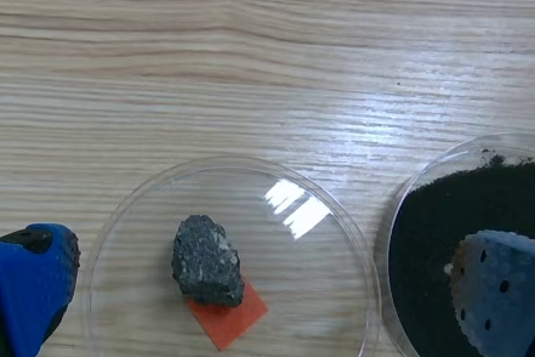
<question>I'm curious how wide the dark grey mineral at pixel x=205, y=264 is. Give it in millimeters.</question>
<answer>19mm</answer>
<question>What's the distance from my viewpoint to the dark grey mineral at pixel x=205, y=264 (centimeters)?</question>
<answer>13.8cm</answer>
